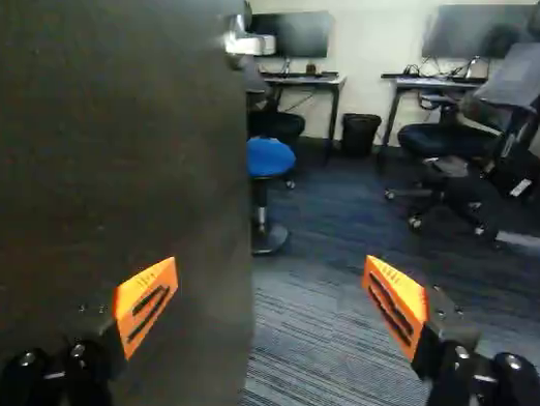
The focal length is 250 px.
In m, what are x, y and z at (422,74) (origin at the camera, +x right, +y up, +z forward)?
(1.380, 1.169, 2.248)

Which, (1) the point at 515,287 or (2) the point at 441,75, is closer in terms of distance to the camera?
(1) the point at 515,287

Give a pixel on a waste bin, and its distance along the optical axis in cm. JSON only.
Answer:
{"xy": [360, 134], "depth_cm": 250.3}

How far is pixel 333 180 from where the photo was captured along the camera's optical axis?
85.62 inches

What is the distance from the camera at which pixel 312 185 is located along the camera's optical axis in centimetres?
209.0

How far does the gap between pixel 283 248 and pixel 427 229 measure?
3.113ft

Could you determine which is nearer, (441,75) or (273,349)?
(273,349)

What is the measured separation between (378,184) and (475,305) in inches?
46.30

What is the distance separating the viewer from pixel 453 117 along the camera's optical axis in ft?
5.43

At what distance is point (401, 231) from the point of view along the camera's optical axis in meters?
1.56

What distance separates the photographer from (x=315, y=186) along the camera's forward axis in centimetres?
207.4

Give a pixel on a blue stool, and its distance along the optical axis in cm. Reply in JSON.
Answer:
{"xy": [269, 158], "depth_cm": 111.8}

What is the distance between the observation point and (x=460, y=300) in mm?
1127

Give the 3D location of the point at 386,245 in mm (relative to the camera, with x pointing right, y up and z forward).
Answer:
(681, -252, 1446)

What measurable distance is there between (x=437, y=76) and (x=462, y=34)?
32.6 cm

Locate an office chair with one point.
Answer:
(505, 104)

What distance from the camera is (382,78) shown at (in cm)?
227.1

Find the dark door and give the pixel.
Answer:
[82,155]

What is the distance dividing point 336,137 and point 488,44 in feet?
4.62

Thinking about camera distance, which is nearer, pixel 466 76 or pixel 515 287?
pixel 515 287

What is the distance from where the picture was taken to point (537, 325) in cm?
101.3
